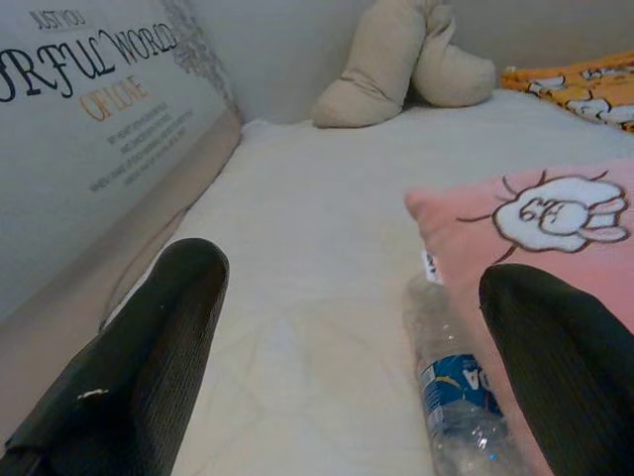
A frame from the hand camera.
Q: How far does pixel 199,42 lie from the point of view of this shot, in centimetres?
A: Approximately 105.3 cm
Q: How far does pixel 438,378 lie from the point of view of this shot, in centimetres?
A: Approximately 30.6 cm
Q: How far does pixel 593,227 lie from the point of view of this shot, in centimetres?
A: Approximately 25.2 cm
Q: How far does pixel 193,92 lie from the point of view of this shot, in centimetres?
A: Approximately 91.3 cm
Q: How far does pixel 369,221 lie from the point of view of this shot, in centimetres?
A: Approximately 59.9 cm
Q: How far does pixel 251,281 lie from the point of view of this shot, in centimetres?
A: Approximately 51.4 cm
